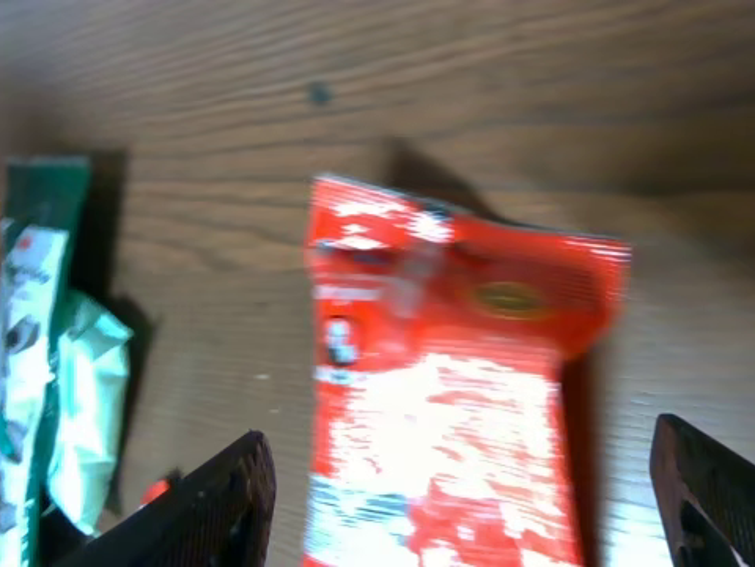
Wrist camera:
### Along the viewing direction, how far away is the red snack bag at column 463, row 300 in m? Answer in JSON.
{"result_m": 0.163}

